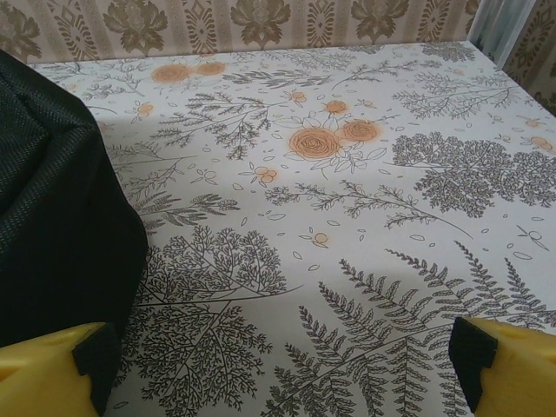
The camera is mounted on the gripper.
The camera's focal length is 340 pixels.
(1) Tell me which of the spot at 127,279 and the spot at 218,150 is more distant from the lens.
Solution: The spot at 218,150.
(2) How far does the camera sit from the spot at 258,372?
Solution: 157 millimeters.
(3) Which of the spot at 224,389 and the spot at 259,269 is at the greater distance from the camera?
Solution: The spot at 259,269.
(4) Judge whether the spot at 198,25 lies more than 1000 millimeters away from the camera. Answer yes or no.
Solution: No.
(5) If I drew a straight line from the spot at 259,269 to the spot at 218,150, how long would it be?
Solution: 112 millimeters.
(6) In the actual world, the spot at 198,25 is how far from the spot at 224,389?
Solution: 385 millimeters.
(7) Report the depth value at the spot at 216,129.
Solution: 283 millimeters.
